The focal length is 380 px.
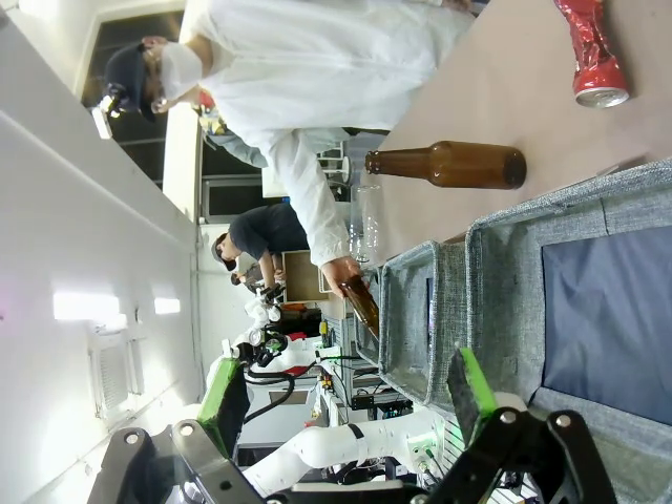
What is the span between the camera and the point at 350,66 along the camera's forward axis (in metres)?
0.714

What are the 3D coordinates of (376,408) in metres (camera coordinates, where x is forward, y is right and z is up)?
(2.500, 0.276, -1.039)

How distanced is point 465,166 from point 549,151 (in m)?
0.100

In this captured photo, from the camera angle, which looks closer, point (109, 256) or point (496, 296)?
point (496, 296)

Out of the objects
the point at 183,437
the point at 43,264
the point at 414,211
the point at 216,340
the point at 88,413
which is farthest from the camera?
the point at 216,340

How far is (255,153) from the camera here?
4.987 ft

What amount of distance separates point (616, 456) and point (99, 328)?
9.903 ft

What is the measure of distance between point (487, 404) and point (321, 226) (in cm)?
82.0

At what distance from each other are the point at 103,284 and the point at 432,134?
281.7cm

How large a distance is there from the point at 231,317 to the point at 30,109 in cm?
409.3

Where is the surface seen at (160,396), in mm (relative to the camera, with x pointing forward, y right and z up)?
(3462, -1817, -1411)

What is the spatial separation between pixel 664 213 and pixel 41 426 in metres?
2.529

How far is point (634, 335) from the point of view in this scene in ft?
0.819

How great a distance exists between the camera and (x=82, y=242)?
2320 millimetres

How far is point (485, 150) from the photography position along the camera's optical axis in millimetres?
407

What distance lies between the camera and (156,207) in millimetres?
3952

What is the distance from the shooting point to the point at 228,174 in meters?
5.676

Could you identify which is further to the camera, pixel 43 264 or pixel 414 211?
pixel 43 264

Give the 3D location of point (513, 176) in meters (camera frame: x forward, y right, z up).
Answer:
(0.413, 0.211, 0.098)

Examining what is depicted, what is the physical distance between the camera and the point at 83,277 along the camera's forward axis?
230.5 centimetres

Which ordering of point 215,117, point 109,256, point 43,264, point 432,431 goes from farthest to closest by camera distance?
1. point 109,256
2. point 43,264
3. point 215,117
4. point 432,431

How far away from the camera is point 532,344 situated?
39.0 cm

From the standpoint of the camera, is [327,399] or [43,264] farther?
[327,399]
